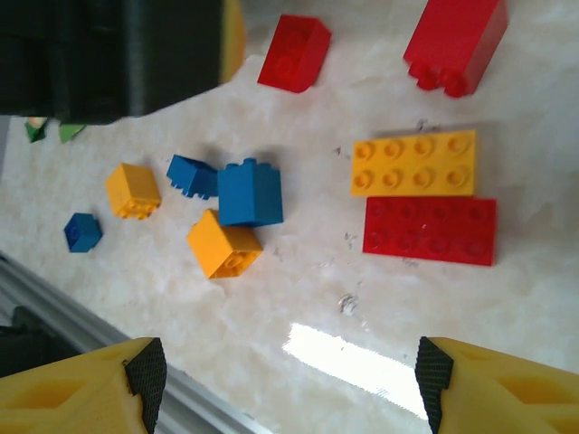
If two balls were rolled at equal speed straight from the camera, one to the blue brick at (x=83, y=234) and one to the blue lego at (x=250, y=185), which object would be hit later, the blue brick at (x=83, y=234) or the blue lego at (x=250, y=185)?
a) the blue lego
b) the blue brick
b
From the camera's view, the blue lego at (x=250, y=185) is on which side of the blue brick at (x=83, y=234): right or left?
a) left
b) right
b
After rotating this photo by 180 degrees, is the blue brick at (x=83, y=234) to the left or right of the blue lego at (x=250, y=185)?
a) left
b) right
b
